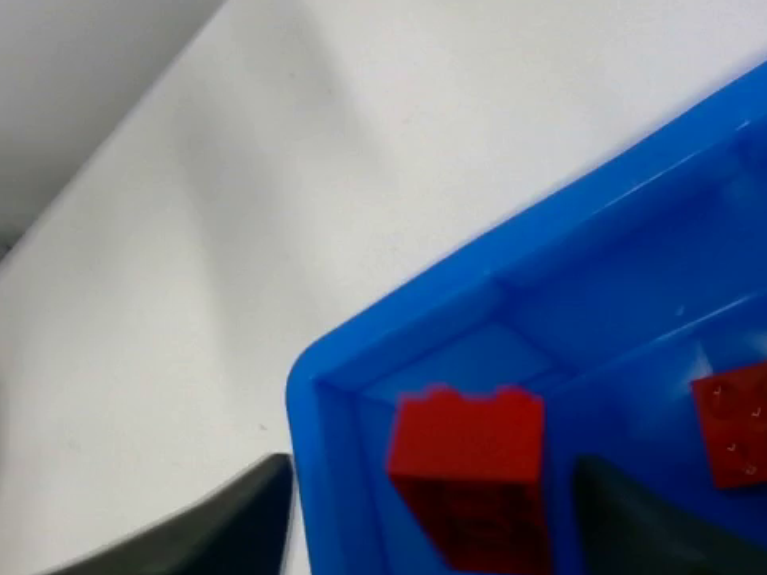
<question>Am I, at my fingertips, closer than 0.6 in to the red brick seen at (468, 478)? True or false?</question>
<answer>false</answer>
